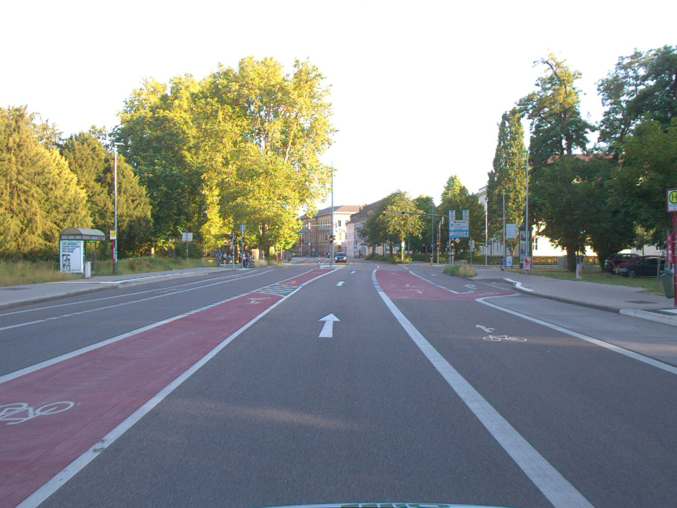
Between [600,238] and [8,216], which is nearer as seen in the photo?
[600,238]

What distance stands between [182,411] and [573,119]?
178ft

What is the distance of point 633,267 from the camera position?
49135 mm

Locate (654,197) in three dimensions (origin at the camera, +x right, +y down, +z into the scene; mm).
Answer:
(11802, -2019, 25136)

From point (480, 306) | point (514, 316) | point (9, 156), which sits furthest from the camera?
point (9, 156)

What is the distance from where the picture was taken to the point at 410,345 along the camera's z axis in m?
11.2

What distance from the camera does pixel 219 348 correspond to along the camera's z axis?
10531 mm

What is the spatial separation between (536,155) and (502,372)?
5206cm

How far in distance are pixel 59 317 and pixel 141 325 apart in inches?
170

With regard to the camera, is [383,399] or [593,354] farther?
[593,354]

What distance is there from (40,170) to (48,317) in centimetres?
6075

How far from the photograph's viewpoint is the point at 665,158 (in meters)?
24.7

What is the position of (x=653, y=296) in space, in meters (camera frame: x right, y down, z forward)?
(10.48, 1.35, 22.43)

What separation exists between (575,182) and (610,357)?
43644 mm

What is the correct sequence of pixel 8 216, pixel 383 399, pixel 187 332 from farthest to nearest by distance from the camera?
1. pixel 8 216
2. pixel 187 332
3. pixel 383 399

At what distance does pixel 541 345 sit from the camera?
1128cm

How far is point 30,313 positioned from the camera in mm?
19664

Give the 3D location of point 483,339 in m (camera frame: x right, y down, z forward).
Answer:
(2.59, 1.44, 12.09)

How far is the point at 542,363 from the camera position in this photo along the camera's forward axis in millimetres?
9499

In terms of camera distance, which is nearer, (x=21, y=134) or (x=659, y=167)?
(x=659, y=167)

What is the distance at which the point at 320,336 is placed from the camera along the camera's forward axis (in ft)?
40.2

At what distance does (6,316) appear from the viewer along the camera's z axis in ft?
62.0

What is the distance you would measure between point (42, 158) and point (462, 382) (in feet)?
240
